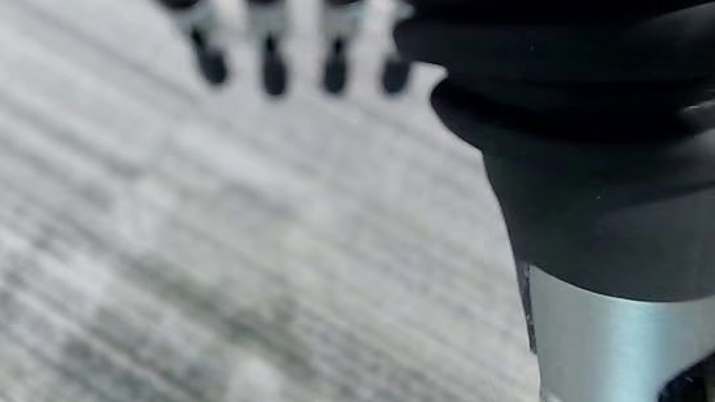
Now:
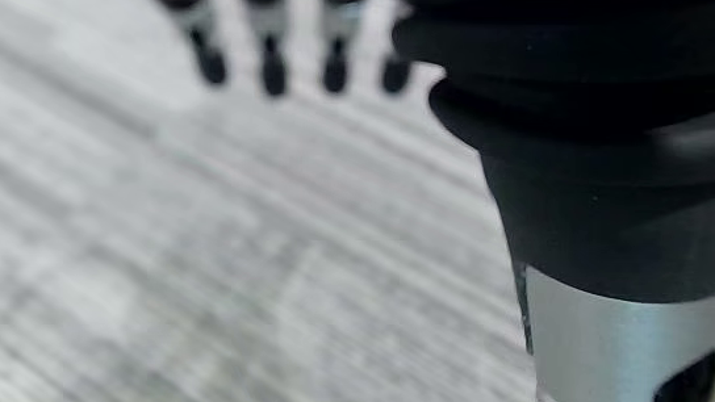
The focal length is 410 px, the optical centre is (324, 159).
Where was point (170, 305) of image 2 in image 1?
[287, 164]
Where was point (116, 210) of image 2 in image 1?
[233, 98]
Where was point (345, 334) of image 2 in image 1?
[415, 186]
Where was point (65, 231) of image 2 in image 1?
[200, 113]
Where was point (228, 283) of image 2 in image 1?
[325, 150]
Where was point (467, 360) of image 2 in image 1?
hidden
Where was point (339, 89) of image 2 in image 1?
on the gripper
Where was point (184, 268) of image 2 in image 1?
[292, 140]
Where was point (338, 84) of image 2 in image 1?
on the gripper
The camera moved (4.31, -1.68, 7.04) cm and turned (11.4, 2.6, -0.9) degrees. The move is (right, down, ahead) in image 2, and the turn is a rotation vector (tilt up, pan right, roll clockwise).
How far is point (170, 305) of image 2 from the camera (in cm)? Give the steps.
Same point in image 1: (287, 164)
Lens distortion: small
Corrected for the turn = (287, 164) rotated by (-11.4, -2.6, 0.9) degrees = (266, 246)
Shift in x = 266 - 170 = 96 px
Pixels from centre = 266 - 324 = -58 px
Depth = (focal length * move right - pixels from centre * move ahead) / shift = (410 * 4.31 - (-58) * 7.04) / 96 = (1767.1 - (-408.32)) / 96 = 2175.42 / 96 = 22.7 cm
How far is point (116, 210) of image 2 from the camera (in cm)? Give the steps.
Same point in image 1: (233, 98)
Lens distortion: small
Corrected for the turn = (233, 98) rotated by (-11.4, -2.6, 0.9) degrees = (215, 178)
Shift in x = 215 - 116 = 99 px
Pixels from centre = 215 - 324 = -109 px
Depth = (focal length * move right - pixels from centre * move ahead) / shift = (410 * 4.31 - (-109) * 7.04) / 99 = (1767.1 - (-767.36)) / 99 = 2534.46 / 99 = 25.6 cm
